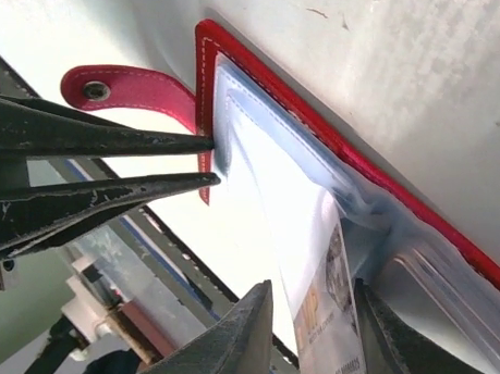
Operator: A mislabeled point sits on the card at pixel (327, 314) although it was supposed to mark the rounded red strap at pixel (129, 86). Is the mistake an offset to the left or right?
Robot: Right
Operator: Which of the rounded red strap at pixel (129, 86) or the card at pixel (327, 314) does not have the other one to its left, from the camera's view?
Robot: The rounded red strap
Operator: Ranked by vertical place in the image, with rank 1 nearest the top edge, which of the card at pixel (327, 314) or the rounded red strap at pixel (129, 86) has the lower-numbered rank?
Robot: The rounded red strap
